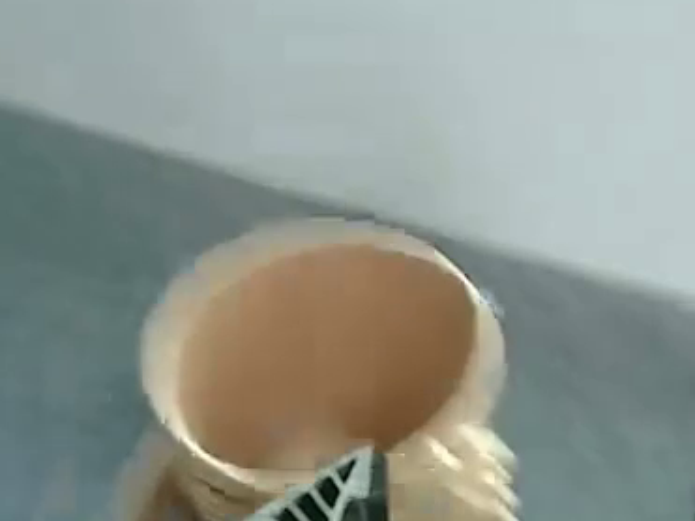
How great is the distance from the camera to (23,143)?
22.64 inches

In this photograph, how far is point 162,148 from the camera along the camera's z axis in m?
0.57

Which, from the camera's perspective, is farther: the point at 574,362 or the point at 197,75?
the point at 197,75

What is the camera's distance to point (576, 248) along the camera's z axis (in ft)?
1.52

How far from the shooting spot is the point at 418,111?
45.9cm

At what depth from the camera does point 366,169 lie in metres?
0.50

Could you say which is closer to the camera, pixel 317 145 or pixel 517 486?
pixel 517 486

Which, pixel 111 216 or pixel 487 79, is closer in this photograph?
pixel 487 79

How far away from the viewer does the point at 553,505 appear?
35.4cm

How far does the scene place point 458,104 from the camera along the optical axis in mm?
445

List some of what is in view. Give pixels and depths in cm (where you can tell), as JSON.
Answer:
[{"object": "pale wall", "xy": [585, 79], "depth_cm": 40.2}, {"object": "cups", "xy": [326, 345]}]

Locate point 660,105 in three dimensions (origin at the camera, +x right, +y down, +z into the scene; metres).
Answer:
(0.148, -0.074, 0.391)

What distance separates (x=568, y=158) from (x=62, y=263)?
278 mm

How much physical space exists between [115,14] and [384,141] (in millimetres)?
176

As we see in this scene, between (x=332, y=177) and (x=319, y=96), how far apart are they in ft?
0.17

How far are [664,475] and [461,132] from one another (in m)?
0.21

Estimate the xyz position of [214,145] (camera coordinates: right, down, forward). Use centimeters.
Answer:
(-8.2, -7.1, 54.7)

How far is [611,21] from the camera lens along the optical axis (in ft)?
1.24
